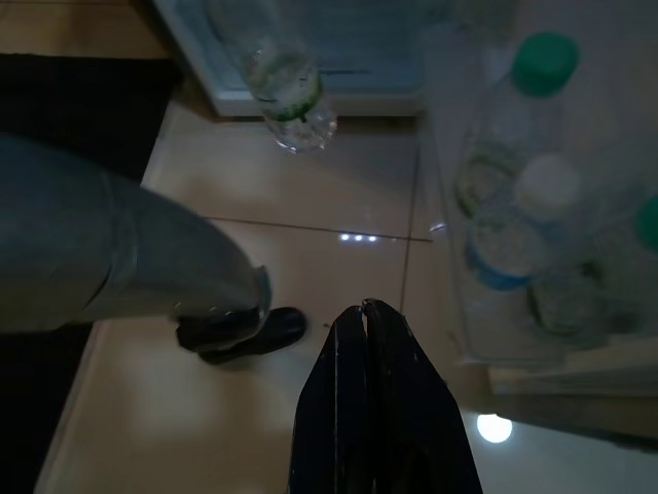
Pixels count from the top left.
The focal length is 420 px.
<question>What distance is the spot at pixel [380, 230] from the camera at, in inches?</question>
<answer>30.3 in.</answer>
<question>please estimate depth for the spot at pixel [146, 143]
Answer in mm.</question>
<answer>Maybe 919 mm.</answer>
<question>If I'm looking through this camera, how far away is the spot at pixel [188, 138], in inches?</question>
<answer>Somewhere near 35.7 in.</answer>
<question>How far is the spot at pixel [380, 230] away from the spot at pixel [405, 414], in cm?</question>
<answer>Estimated: 70.7 cm.</answer>
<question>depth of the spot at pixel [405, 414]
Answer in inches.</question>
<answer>It's roughly 2.7 in from the lens.</answer>
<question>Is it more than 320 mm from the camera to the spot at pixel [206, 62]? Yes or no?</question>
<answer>yes</answer>
